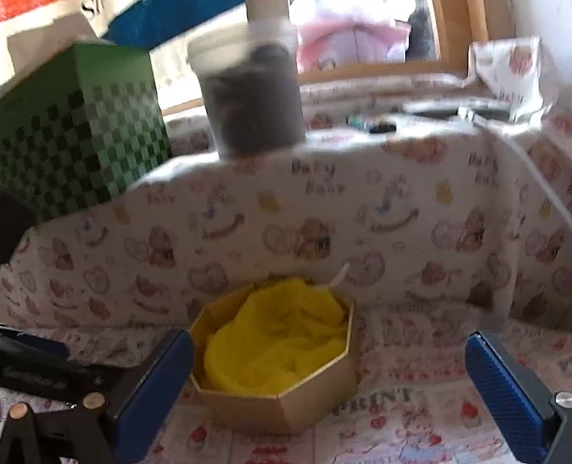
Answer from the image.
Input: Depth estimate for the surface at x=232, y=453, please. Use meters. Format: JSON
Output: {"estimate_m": 0.161}
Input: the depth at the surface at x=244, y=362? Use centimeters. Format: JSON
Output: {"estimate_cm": 21.2}
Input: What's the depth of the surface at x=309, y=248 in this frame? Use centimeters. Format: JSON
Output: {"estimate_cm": 25.1}
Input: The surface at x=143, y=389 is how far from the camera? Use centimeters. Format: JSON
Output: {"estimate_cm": 7.3}
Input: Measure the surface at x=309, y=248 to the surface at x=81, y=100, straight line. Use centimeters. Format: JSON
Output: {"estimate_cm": 21.6}
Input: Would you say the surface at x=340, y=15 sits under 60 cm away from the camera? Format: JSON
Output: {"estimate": true}
